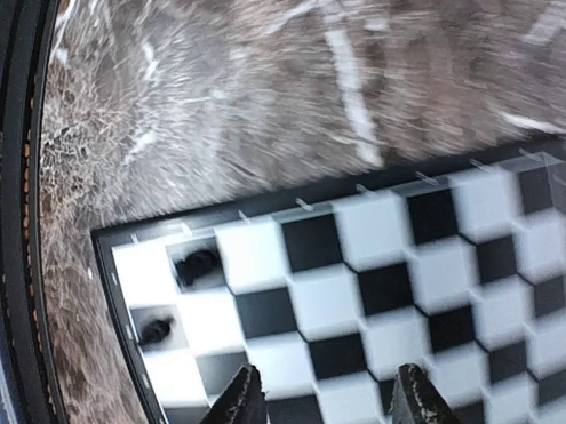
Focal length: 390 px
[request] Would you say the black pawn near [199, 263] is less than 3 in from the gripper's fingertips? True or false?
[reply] false
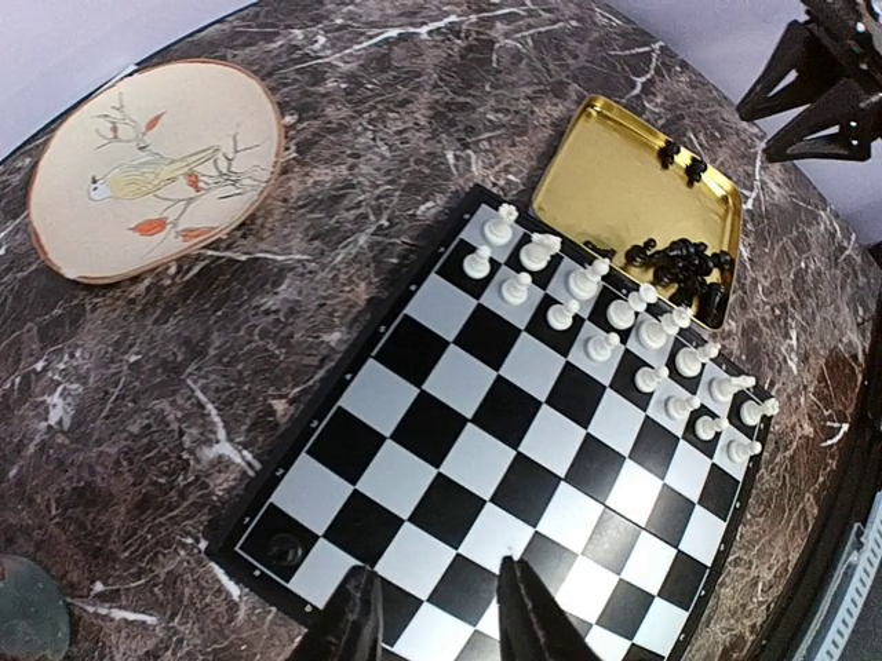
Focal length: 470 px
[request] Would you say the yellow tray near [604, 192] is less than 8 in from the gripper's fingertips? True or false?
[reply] false
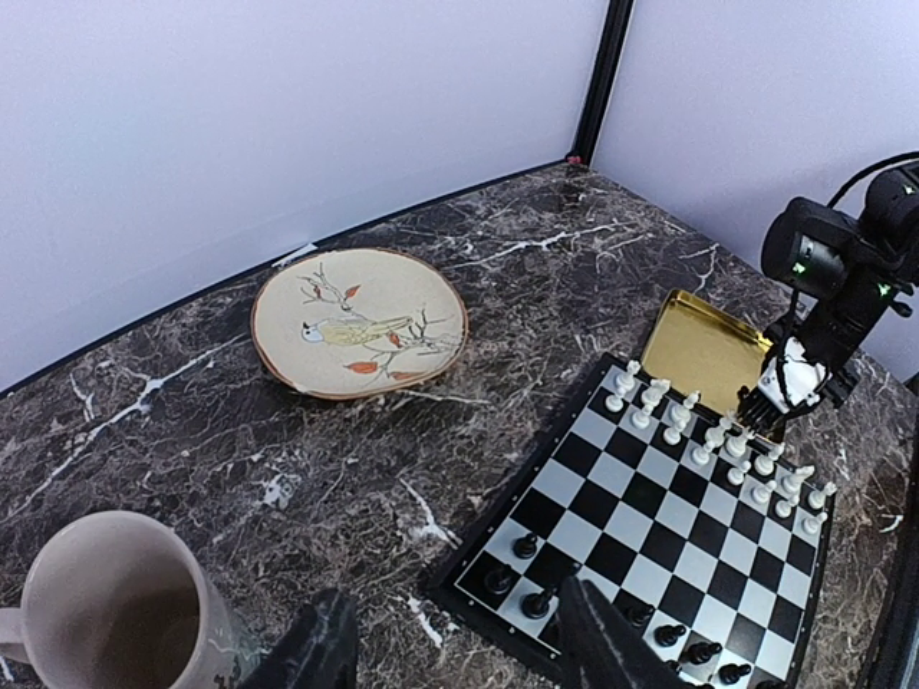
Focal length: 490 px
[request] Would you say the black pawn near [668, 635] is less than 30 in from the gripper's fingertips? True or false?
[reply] true
